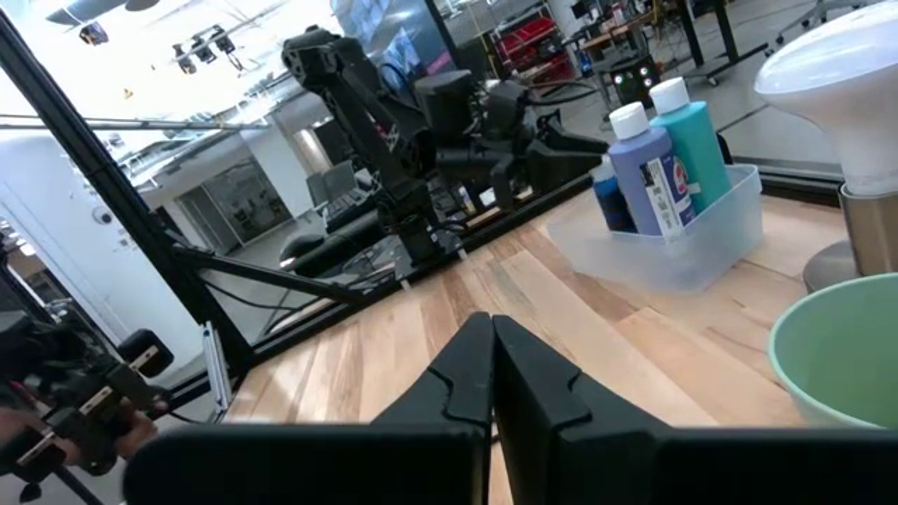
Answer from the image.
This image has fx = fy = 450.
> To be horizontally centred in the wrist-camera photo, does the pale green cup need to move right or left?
Left
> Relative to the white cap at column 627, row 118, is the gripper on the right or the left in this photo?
Left
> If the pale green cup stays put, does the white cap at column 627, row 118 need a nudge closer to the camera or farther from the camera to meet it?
Closer
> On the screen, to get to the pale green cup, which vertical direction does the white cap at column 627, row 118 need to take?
Down
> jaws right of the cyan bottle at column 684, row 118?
No
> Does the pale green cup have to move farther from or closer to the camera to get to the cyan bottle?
Farther
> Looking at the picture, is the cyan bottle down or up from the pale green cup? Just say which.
Up
